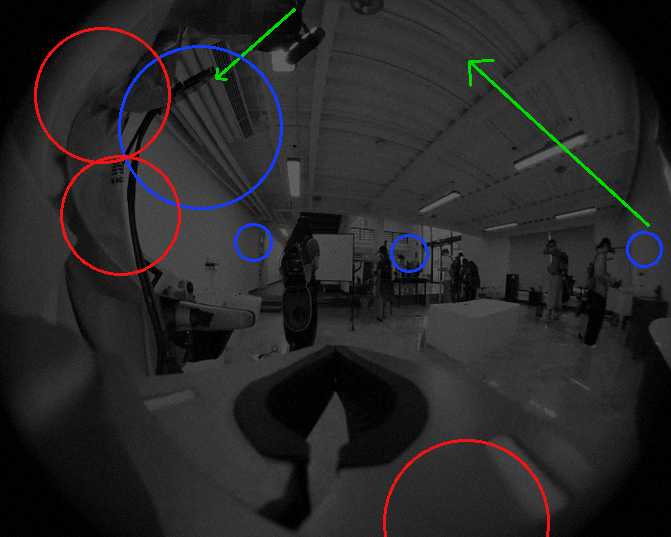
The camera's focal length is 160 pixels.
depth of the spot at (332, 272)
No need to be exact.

10 feet

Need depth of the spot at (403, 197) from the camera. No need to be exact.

12 feet

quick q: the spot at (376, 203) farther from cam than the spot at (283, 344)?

yep

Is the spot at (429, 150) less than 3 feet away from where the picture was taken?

nope

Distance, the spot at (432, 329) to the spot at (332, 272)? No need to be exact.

6 feet

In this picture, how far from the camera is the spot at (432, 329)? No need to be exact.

6 feet

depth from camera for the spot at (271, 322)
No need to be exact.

9 feet

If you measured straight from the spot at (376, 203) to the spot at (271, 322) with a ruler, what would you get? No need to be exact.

12 feet

